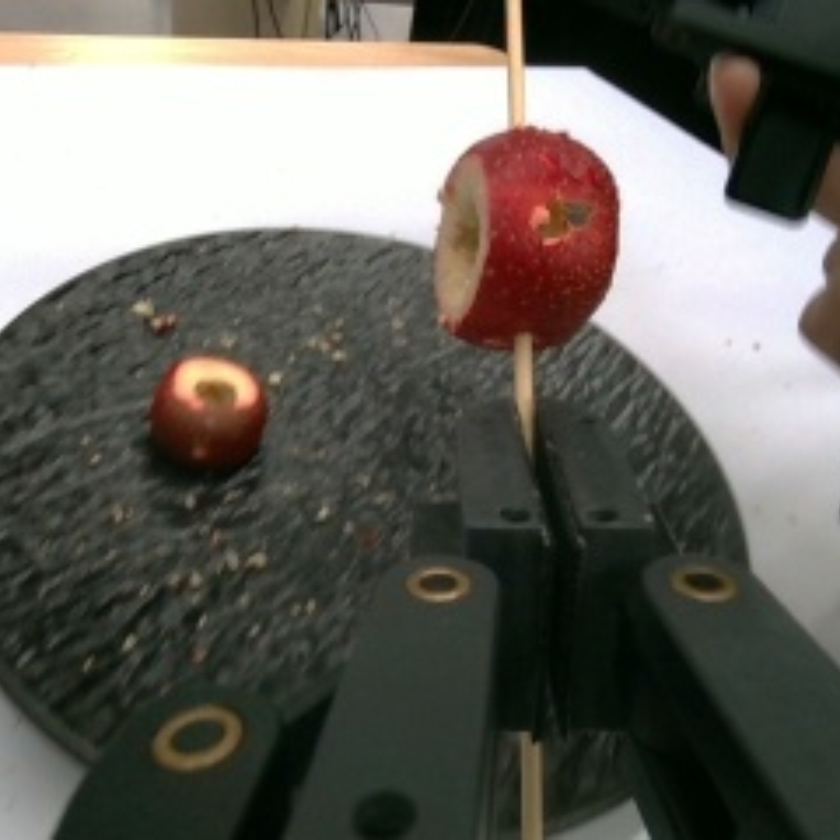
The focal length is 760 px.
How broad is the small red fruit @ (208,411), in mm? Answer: 28
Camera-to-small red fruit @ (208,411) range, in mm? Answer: 190
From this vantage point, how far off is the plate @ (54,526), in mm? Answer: 168
